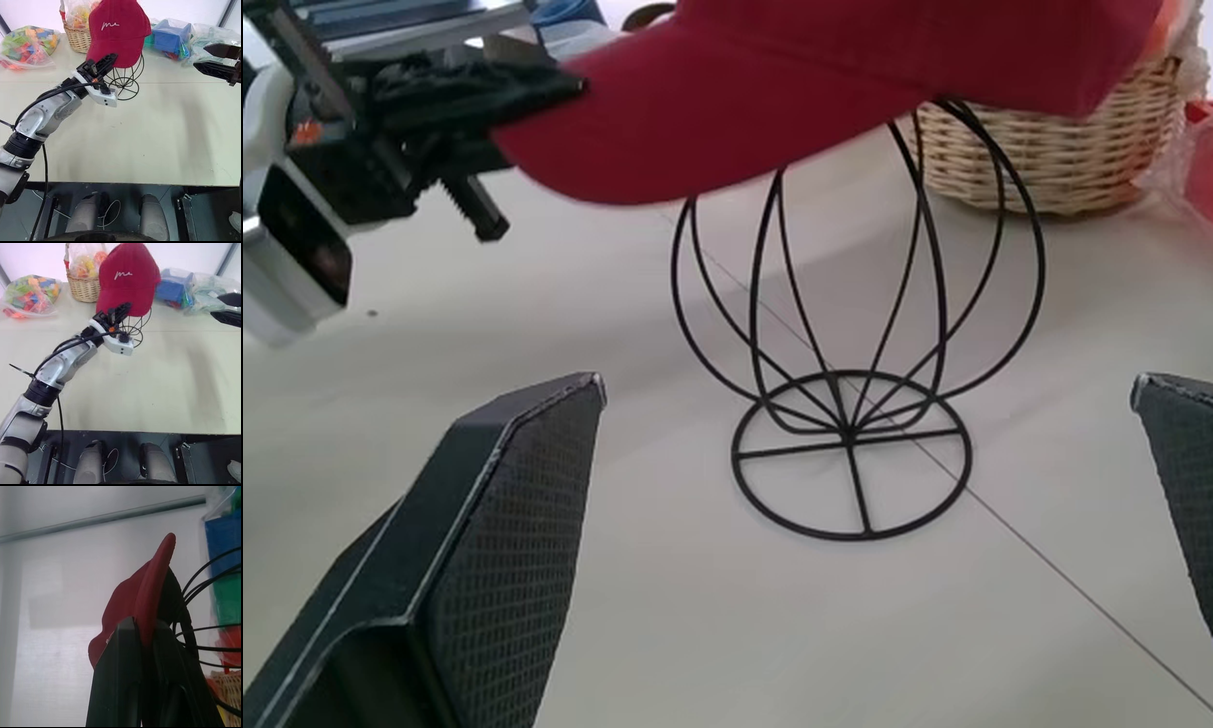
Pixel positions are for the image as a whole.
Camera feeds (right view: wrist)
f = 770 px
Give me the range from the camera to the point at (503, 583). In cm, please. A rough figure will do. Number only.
7
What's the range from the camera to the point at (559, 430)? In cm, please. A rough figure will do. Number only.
9
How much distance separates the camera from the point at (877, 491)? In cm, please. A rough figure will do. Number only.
39
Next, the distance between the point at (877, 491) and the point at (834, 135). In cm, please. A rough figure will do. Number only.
20
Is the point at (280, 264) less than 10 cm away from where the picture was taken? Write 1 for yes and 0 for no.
0
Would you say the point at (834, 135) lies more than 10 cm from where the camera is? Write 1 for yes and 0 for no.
1
